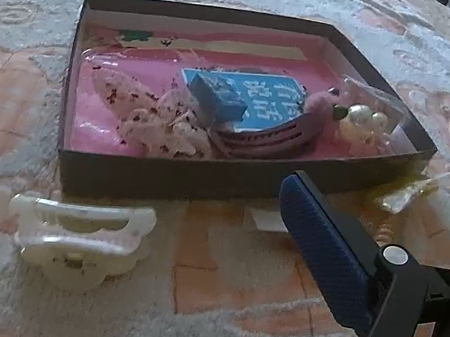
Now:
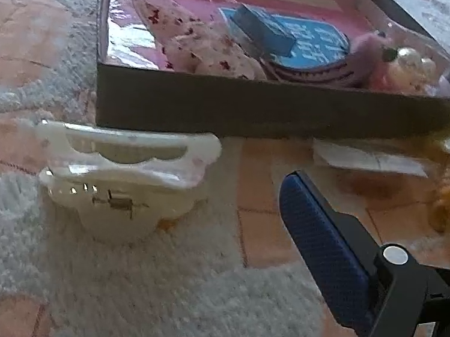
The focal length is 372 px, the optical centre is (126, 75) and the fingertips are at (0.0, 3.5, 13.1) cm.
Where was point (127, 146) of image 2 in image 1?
[81, 219]
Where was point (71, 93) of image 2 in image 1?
[42, 162]
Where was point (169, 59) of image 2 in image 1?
[122, 137]
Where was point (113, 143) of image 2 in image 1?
[70, 216]
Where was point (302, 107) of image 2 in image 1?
[238, 177]
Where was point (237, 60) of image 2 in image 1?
[180, 138]
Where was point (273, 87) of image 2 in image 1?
[211, 164]
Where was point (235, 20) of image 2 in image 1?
[191, 88]
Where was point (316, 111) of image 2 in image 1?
[253, 180]
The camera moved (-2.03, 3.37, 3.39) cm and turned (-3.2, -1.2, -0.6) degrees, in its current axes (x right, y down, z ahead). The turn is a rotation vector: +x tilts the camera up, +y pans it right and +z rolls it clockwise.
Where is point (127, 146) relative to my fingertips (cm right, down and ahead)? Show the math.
In image 1: (81, 219)
Lens distortion: too large to triangulate
Depth by eye: about 14.4 cm
Right of the camera = (x - centre x) * depth / focal length = (127 - 126) * 14.4 / 372 = 0.0 cm
Down from the camera = (y - centre y) * depth / focal length = (146 - 75) * 14.4 / 372 = 2.7 cm
Offset = (right, down, depth) - fingertips = (0.0, 2.7, 14.4) - (0.0, 3.5, 13.1) = (0.0, -0.8, 1.3) cm
If I closed now, would that point be between the fingertips? maybe
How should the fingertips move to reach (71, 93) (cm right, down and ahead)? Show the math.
In image 1: (42, 162)
Lens distortion: too large to triangulate
Depth by eye: about 20.5 cm
Right of the camera = (x - centre x) * depth / focal length = (71 - 126) * 20.5 / 372 = -3.0 cm
Down from the camera = (y - centre y) * depth / focal length = (93 - 75) * 20.5 / 372 = 1.0 cm
Offset = (right, down, depth) - fingertips = (-3.0, 1.0, 20.5) - (0.0, 3.5, 13.1) = (-3.0, -2.5, 7.4) cm
If I closed now, would that point be between the fingertips? no
